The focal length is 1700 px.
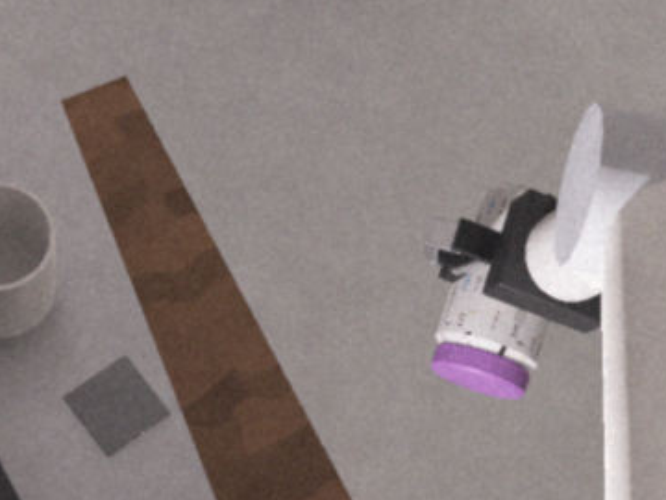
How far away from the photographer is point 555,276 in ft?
2.90

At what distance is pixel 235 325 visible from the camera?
1.11 m

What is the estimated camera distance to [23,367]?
1.08 metres

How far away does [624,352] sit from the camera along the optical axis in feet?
2.17

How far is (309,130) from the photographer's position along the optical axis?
203.5 centimetres

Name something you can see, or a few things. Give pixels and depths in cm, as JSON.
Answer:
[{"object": "tile", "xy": [117, 406], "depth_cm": 107.7}]
